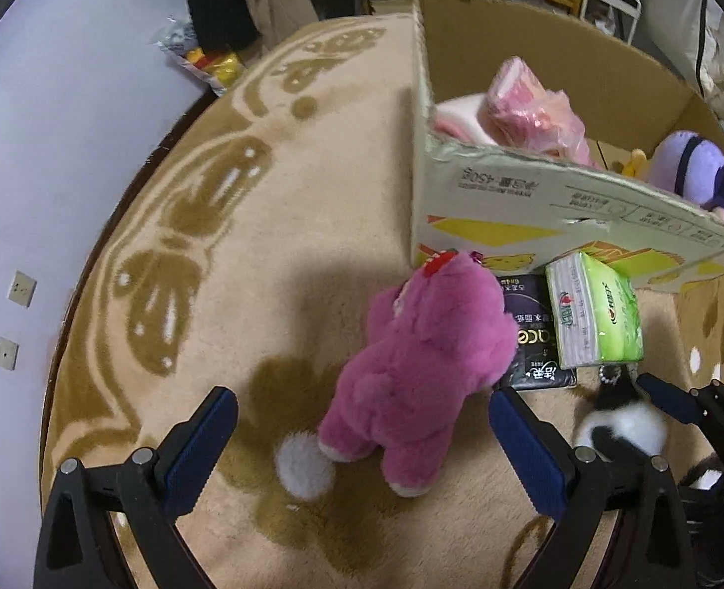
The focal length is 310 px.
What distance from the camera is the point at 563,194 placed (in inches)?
3.19

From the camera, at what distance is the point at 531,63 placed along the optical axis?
0.464 ft

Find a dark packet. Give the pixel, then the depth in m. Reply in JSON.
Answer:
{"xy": [533, 346], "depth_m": 0.140}

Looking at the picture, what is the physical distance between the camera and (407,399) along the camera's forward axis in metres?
0.115

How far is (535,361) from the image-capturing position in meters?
0.138

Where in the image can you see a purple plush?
(692,166)

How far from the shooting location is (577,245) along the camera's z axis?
4.46 inches

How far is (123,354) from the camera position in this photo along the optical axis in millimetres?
188

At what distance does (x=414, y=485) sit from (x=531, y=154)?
0.135 meters

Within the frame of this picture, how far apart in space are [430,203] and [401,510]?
0.485 ft

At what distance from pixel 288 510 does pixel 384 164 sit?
0.739ft

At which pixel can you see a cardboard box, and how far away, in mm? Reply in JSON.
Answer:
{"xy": [567, 211], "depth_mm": 90}

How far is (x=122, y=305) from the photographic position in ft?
0.649

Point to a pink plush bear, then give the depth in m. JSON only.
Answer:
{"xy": [418, 370], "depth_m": 0.119}

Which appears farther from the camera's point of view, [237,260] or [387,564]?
[237,260]

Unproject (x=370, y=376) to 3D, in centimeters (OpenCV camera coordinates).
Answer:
(0.3, 3.2, 11.8)

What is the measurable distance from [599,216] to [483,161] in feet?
0.186

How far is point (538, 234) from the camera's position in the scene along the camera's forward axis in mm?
112

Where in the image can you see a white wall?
(45,151)

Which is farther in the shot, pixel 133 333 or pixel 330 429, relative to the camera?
pixel 133 333

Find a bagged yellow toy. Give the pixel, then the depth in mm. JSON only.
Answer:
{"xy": [209, 62], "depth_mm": 683}

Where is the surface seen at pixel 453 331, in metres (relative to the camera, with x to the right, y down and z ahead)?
(0.038, 0.015, 0.122)

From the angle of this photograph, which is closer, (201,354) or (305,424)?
(305,424)
